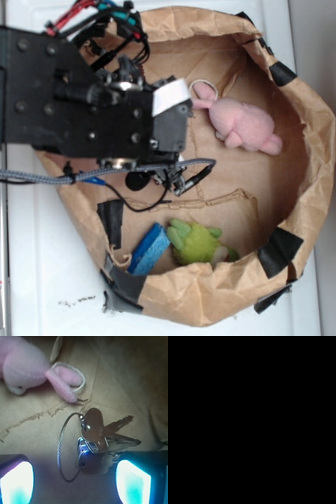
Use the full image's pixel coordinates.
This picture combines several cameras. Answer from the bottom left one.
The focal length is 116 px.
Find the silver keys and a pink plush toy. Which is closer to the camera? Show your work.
Silver keys: at (99, 441), depth ≈ 10.1 cm
Pink plush toy: at (17, 365), depth ≈ 7.3 cm
Compare the depths: 7.3 < 10.1
Closer to the camera: pink plush toy
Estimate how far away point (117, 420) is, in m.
0.109
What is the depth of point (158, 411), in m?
0.100
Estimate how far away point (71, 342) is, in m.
0.111
